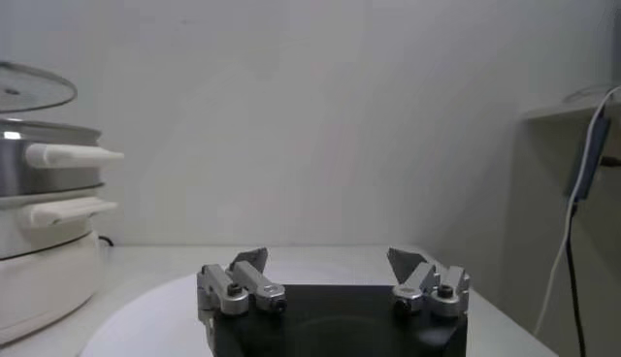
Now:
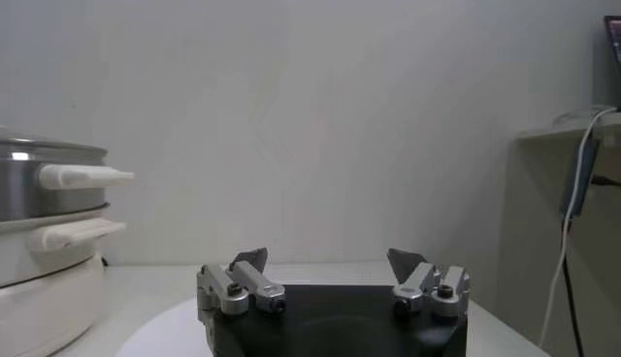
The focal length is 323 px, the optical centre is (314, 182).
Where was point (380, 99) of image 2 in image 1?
[381, 78]
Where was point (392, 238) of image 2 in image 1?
[392, 220]
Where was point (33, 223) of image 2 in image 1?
[21, 200]
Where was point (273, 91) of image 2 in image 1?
[271, 71]
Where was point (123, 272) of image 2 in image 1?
[125, 250]
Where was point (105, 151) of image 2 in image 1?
[97, 132]
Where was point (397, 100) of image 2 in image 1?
[398, 79]
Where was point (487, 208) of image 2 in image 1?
[491, 190]
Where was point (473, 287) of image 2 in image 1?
[475, 271]
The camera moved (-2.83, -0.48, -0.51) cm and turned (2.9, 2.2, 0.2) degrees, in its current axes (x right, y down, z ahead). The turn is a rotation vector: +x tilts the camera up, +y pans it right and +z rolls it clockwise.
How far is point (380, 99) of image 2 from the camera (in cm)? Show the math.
Same point in image 1: (381, 78)
Lens distortion: small
Corrected for the turn = (381, 78) rotated by (-2.9, -2.2, -0.2) degrees = (367, 96)
Disparity in x = 367 - 380 = -13 px
Pixels from centre = 367 - 314 = 53 px
Depth = (focal length * move right - pixels from centre * move ahead) / disparity = (323 * (-2.83) - 53 * (-0.51)) / (-13) = (-914.09 - (-27.03)) / (-13) = -887.06 / (-13) = 68.2 cm
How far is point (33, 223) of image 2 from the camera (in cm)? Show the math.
Same point in image 1: (21, 200)
Lens distortion: small
Corrected for the turn = (21, 200) rotated by (-2.9, -2.2, -0.2) degrees = (-4, 219)
Disparity in x = -4 - 33 = -37 px
Pixels from centre = -4 - 314 = -318 px
Depth = (focal length * move right - pixels from centre * move ahead) / disparity = (323 * (-2.83) - (-318) * (-0.51)) / (-37) = (-914.09 - 162.18) / (-37) = -1076.27 / (-37) = 29.1 cm
